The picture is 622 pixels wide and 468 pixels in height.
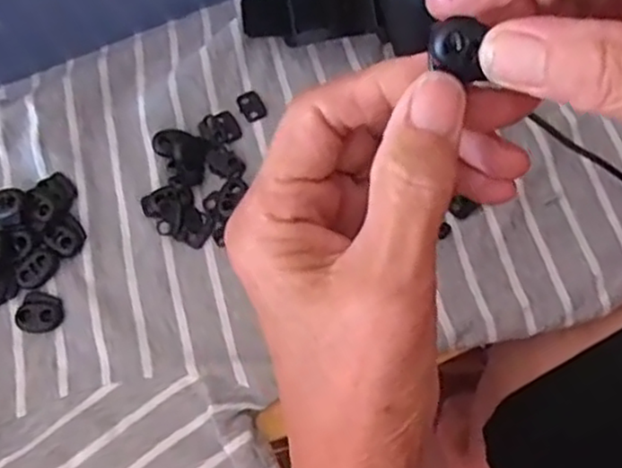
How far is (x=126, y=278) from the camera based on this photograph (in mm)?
341

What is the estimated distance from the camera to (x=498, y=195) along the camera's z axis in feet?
0.71

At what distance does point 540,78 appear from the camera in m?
0.18

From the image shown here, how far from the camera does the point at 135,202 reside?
1.151 feet

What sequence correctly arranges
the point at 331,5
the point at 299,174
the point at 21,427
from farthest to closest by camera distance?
the point at 331,5
the point at 21,427
the point at 299,174

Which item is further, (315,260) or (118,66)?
(118,66)

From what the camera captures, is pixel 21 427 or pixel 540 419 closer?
pixel 21 427

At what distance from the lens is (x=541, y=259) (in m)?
0.34

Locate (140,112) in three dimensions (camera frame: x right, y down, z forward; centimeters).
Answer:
(-9.1, -6.5, 36.8)

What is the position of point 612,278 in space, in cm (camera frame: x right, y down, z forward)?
(14.8, 2.2, 33.6)

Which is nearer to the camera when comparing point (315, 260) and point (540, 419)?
point (315, 260)

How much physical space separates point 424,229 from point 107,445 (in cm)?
20.3

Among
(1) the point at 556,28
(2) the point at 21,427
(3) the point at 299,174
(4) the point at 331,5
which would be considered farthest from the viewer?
(4) the point at 331,5

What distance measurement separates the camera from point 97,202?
35.5cm

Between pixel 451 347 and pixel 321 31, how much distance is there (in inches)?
6.78

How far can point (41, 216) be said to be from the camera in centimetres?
34.0

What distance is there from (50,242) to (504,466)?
0.28 meters

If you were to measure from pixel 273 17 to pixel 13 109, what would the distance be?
14.2cm

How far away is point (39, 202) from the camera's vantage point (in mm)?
342

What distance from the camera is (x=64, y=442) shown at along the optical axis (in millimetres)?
312

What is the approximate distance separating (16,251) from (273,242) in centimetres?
19.5

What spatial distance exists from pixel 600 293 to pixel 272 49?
0.21m

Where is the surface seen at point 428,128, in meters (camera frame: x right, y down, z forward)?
(0.032, -0.029, 0.189)
